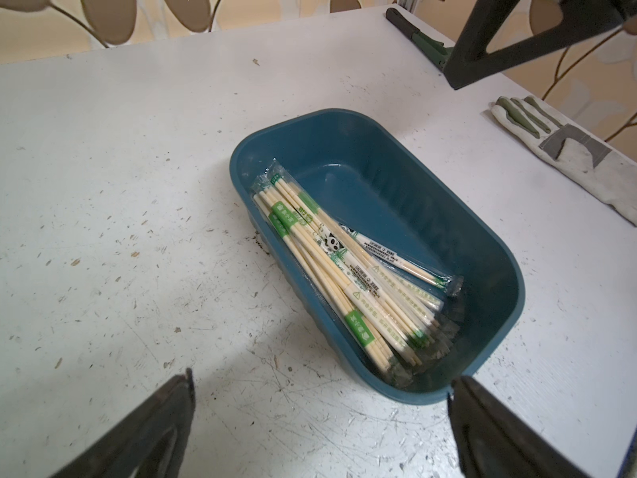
Query: Which of the two, pixel x=134, y=440 or pixel x=20, y=204, is further from the camera?
Result: Pixel x=20, y=204 is deeper.
Query: Looking at this photo, what's the depth of pixel x=550, y=353?
Result: Approximately 24.6cm.
Query: How far does pixel x=100, y=125 sit from pixel x=134, y=440?
Result: Around 36.9cm, point to point.
Query: What depth would a depth sensor at the camera report for pixel x=100, y=125?
Result: About 31.8cm from the camera.
Query: Okay, how far behind pixel x=10, y=212 does pixel x=323, y=15 sit?
Result: Roughly 33.0cm farther from the camera.
Query: Please compute the straight-line distance between pixel x=550, y=353 and pixel x=10, y=212.
Result: Around 51.3cm, point to point.
